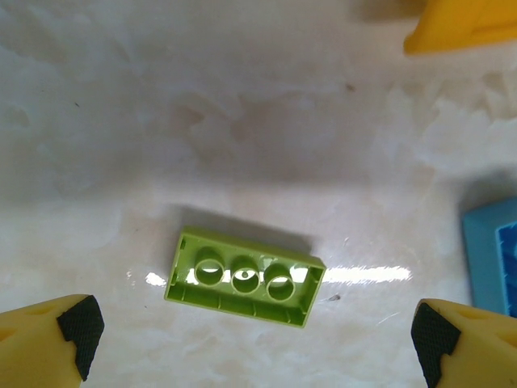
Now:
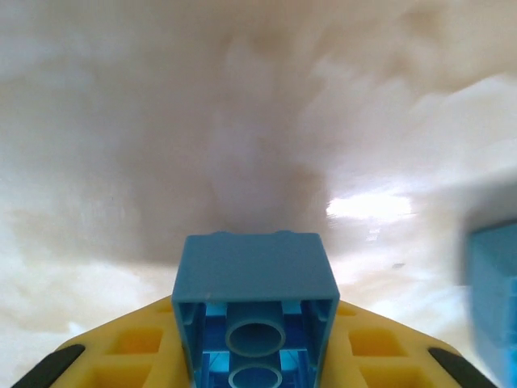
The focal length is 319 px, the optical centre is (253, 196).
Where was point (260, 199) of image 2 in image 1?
[396, 185]
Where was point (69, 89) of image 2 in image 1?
[297, 109]
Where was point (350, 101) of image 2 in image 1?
[454, 122]
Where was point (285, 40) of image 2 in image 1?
[421, 86]
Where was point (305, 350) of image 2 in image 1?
on the gripper
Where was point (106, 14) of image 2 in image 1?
[329, 69]
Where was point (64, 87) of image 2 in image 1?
[295, 108]
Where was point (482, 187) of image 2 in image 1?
out of view
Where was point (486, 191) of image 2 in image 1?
out of view
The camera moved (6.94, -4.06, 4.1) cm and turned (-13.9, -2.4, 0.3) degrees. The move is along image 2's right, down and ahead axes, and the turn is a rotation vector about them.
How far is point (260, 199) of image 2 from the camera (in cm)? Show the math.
Same point in image 1: (396, 185)
Lens distortion: small
Corrected for the turn = (396, 185) rotated by (13.9, 2.4, -0.3) degrees = (418, 103)
Shift in x = 418 - 260 = 158 px
Pixels from centre = 418 - 253 = 165 px
Depth = (focal length × move right - pixels from centre × move ahead) / shift = (319 × 6.94 - 165 × 4.1) / 158 = (2213.86 - 676.5) / 158 = 1537.36 / 158 = 9.7 cm
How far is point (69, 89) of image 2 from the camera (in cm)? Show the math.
Same point in image 1: (297, 109)
Lens distortion: small
Corrected for the turn = (297, 109) rotated by (13.9, 2.4, -0.3) degrees = (315, 17)
Shift in x = 315 - 69 = 246 px
Pixels from centre = 315 - 253 = 62 px
Depth = (focal length × move right - pixels from centre × move ahead) / shift = (319 × 6.94 - 62 × 4.1) / 246 = (2213.86 - 254.2) / 246 = 1959.66 / 246 = 8.0 cm
